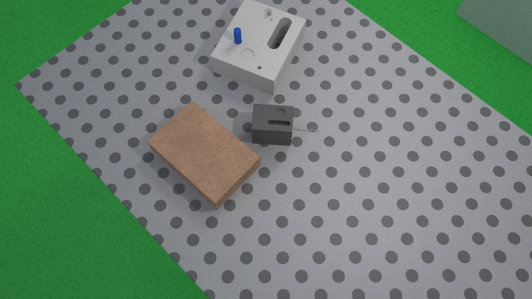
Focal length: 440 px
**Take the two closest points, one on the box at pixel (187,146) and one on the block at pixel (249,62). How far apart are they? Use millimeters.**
Around 109 mm

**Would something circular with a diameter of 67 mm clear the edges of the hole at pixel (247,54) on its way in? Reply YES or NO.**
NO

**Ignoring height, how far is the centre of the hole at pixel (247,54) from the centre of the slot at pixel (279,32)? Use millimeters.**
Around 94 mm

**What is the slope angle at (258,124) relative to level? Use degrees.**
Around 2°

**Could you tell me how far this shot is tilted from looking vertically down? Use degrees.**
Around 23°

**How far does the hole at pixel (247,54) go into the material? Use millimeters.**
Around 3 mm

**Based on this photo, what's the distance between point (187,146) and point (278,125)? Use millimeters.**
Around 196 mm

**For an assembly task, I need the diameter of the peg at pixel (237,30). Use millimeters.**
Around 17 mm

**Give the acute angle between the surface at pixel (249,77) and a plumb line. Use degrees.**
Around 0°

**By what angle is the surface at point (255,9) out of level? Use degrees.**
Around 0°

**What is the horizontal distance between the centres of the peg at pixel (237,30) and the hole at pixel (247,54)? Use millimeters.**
Around 41 mm

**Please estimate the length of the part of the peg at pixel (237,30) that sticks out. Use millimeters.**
Around 40 mm

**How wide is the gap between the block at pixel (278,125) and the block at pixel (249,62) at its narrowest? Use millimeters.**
Around 63 mm

